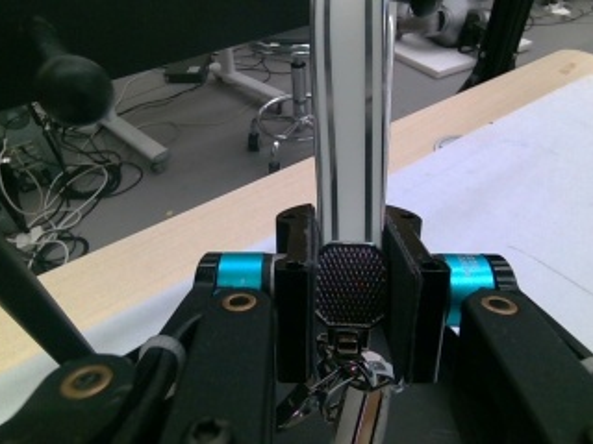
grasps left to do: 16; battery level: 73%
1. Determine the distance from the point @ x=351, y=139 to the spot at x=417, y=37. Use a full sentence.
The distance separating the point @ x=351, y=139 and the spot at x=417, y=37 is roughly 2.38 m.
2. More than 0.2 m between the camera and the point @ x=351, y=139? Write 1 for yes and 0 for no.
0
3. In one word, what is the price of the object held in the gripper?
Unknown
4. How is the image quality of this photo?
The photo is fairly low in resolution and a little soft, but the main objects are still clear.
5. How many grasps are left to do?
16 grasps
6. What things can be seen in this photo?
A black gripper with teal parts holding a white and silver strip-like object with a metal clasp, a wooden table with a white covering, a wheeled chair base, and tangled cables on a grey floor.
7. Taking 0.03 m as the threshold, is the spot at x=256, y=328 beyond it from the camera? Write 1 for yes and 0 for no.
1
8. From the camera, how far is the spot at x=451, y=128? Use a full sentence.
Looking through the camera, the spot at x=451, y=128 is about 0.43 m away.
